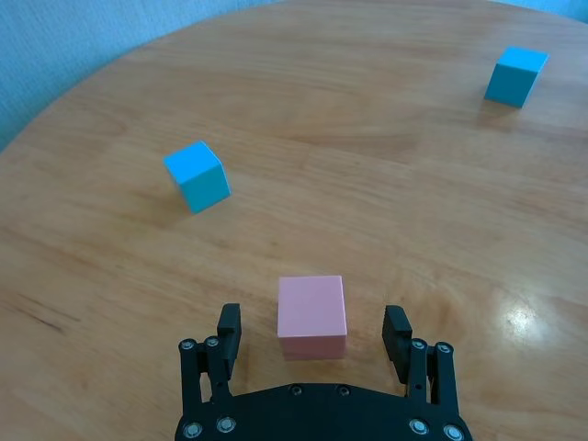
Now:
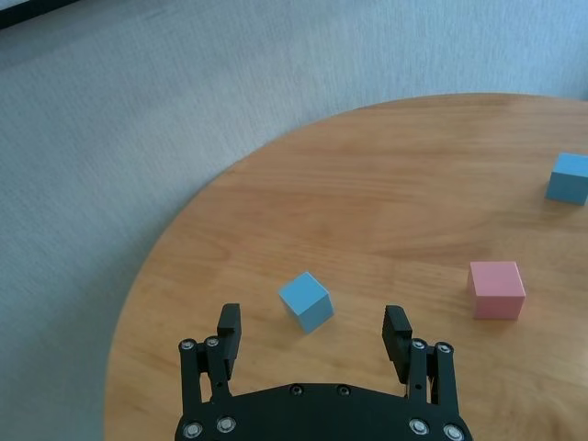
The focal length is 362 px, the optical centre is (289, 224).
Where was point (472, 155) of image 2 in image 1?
[418, 52]
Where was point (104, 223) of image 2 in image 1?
out of view
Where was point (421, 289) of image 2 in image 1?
[333, 176]
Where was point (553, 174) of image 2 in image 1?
[497, 66]
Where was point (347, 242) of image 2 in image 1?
[263, 125]
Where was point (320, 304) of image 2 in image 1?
[210, 176]
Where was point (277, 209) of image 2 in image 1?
[191, 88]
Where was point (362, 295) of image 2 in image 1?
[267, 178]
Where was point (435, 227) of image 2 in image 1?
[363, 117]
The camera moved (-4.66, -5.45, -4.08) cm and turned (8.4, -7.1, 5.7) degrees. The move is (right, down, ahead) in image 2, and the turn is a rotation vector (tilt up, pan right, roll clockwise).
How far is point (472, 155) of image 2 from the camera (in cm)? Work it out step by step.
Match in image 1: (418, 52)
Lens distortion: small
Without the rotation = (418, 52) rotated by (-8.4, 7.1, -5.7) degrees = (446, 93)
Shift in y = 93 - 155 = -62 px
Pixels from centre = 93 - 224 = -131 px
Depth = (focal length · move down - pixels from centre · move ahead) / shift = (362 · (-5.45) - (-131) · (-4.08)) / (-62) = (-1972.9 - 534.48) / (-62) = -2507.38 / (-62) = 40.4 cm
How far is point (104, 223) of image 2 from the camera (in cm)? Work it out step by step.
Match in image 1: out of view, so can't triangulate
Depth ≈ 44.6 cm
